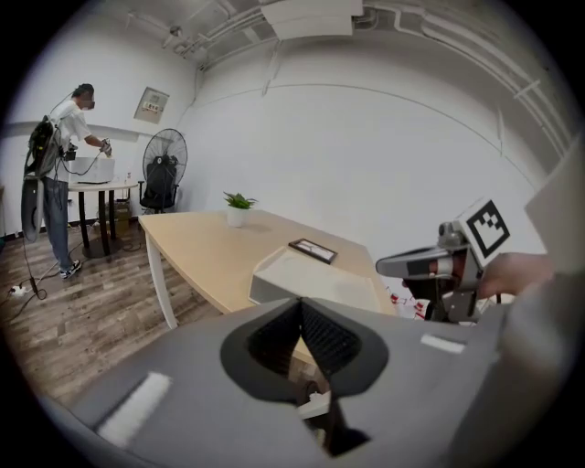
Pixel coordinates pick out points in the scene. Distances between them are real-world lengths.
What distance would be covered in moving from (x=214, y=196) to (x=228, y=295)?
5.614ft

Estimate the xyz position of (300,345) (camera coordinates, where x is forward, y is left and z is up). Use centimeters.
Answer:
(19.4, -0.9, -18.9)

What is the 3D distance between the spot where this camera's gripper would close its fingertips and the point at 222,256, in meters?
0.351

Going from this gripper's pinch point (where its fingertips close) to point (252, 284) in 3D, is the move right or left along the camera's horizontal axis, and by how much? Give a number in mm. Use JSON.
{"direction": "left", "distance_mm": 87}

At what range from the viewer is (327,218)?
1.110 metres

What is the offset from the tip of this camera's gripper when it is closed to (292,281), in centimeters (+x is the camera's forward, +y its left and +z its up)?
(13.2, 1.3, -3.6)

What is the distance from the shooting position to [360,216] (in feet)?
3.319

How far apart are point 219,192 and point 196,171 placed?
0.678 meters

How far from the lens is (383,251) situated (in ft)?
3.219

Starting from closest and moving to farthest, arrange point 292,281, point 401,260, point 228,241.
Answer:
point 401,260 → point 292,281 → point 228,241

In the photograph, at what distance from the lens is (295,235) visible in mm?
805

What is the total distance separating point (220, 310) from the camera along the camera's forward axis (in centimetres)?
23.4

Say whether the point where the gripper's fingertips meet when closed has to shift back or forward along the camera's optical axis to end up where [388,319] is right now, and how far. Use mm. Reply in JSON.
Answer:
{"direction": "back", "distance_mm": 50}

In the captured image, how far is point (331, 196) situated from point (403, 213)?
0.583 meters

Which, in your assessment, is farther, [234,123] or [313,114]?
[234,123]

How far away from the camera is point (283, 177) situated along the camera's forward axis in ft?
3.941

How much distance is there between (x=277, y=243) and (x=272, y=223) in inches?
13.33

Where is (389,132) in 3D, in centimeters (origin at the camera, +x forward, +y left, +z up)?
(81.6, -75.3, 80.0)

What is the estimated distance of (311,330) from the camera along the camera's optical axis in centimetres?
9.2

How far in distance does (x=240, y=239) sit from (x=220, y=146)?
161.7cm

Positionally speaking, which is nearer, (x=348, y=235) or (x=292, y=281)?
(x=292, y=281)

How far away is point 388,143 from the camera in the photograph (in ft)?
2.751

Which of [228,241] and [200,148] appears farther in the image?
[200,148]

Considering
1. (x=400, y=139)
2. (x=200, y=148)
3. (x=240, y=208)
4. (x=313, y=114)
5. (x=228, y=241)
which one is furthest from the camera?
(x=200, y=148)

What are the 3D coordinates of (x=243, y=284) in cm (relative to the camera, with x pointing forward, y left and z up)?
(29.8, 11.9, -12.1)

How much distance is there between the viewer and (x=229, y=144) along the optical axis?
1396mm

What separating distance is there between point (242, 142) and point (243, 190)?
0.567 m
